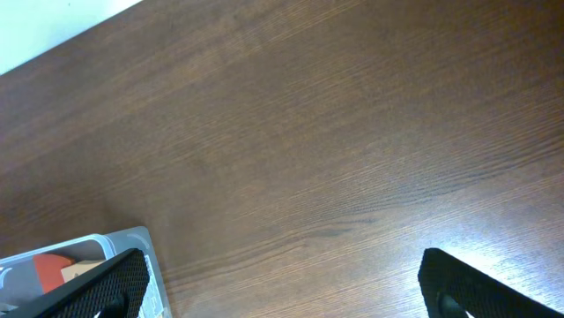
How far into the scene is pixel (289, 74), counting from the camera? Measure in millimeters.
about 398 mm
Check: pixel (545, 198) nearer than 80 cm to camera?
yep
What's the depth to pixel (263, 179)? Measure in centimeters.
about 40.3 cm
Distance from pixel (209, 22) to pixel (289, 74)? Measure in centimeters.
about 14.3 cm
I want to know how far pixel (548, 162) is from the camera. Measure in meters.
about 0.352 m
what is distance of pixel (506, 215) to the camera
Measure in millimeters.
about 358 mm
